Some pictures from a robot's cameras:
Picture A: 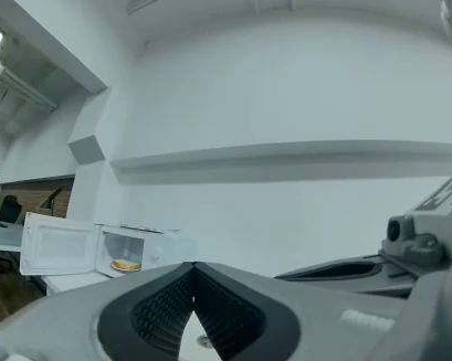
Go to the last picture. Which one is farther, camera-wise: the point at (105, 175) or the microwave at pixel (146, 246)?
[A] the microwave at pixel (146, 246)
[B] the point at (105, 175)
[B] the point at (105, 175)
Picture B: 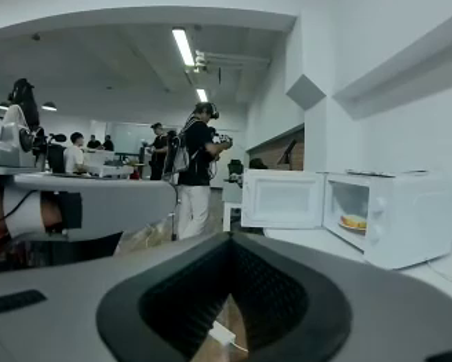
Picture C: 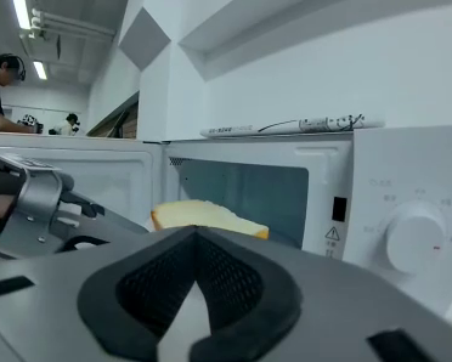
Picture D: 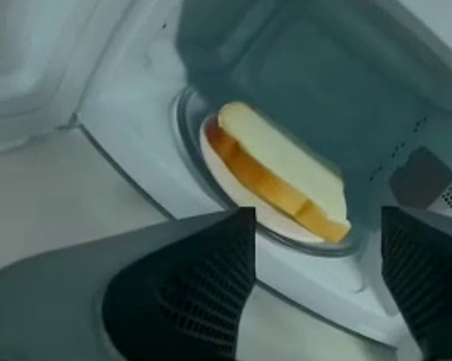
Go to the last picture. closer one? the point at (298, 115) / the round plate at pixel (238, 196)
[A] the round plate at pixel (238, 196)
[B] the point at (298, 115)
[A] the round plate at pixel (238, 196)
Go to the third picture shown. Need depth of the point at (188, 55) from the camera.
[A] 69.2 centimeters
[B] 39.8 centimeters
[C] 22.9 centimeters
[A] 69.2 centimeters
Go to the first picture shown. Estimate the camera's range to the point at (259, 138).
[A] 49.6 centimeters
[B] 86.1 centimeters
[B] 86.1 centimeters
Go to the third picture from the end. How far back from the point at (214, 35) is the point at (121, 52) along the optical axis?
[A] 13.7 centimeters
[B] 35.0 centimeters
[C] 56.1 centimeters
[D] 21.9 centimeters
[C] 56.1 centimeters
